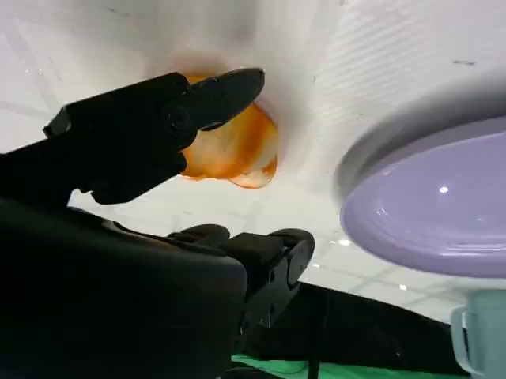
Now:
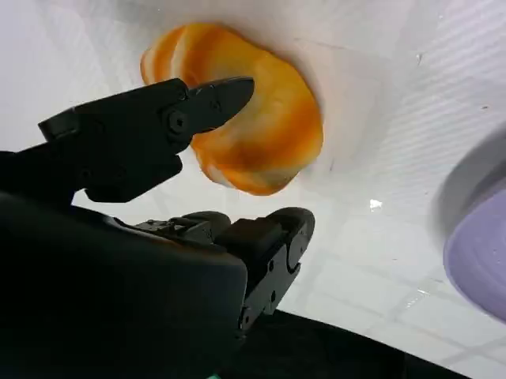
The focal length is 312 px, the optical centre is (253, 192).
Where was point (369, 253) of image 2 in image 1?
[290, 217]
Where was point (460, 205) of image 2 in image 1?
[351, 180]
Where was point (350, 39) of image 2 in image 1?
[260, 62]
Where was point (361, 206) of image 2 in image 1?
[280, 183]
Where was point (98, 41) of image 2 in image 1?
[16, 41]
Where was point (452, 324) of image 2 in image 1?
[355, 263]
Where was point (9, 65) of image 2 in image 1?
out of view
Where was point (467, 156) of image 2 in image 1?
[352, 147]
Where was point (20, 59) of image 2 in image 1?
out of view
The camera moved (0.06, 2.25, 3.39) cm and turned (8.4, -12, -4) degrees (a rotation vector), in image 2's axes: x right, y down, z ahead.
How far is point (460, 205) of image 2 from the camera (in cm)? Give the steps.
In image 1: (351, 180)
Lens distortion: small
Without the rotation = (351, 180) rotated by (-8.4, 12, 4) degrees = (429, 237)
Parallax in y = 237 - 205 = 32 px
Pixels from centre = 237 - 192 = 45 px
Depth = (focal length * move down - pixels from centre * move ahead) / parallax = (312 * 2.25 - 45 * 3.39) / 32 = (702 - 152.55) / 32 = 549.45 / 32 = 17.2 cm
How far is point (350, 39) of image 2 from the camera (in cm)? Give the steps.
In image 1: (260, 62)
Lens distortion: small
Without the rotation = (260, 62) rotated by (-8.4, 12, 4) degrees = (332, 113)
Parallax in y = 113 - 39 = 74 px
Pixels from centre = 113 - 192 = -79 px
Depth = (focal length * move down - pixels from centre * move ahead) / parallax = (312 * 2.25 - (-79) * 3.39) / 74 = (702 - (-267.81)) / 74 = 969.81 / 74 = 13.1 cm
